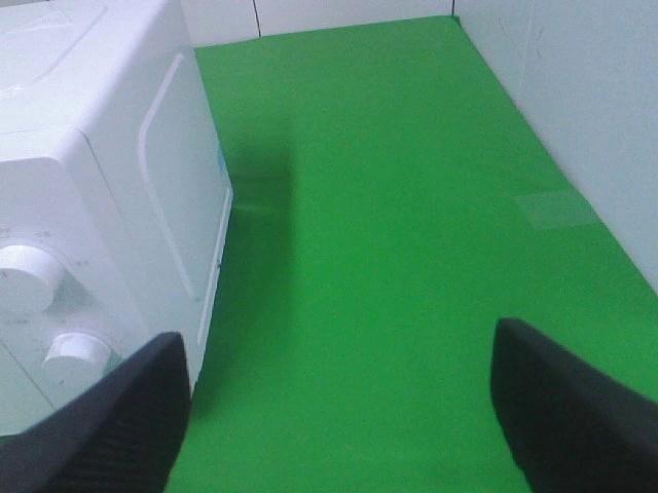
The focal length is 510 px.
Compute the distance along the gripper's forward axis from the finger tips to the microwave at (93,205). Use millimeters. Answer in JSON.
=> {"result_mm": 159}
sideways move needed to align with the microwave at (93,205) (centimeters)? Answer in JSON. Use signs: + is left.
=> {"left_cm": 12.1}
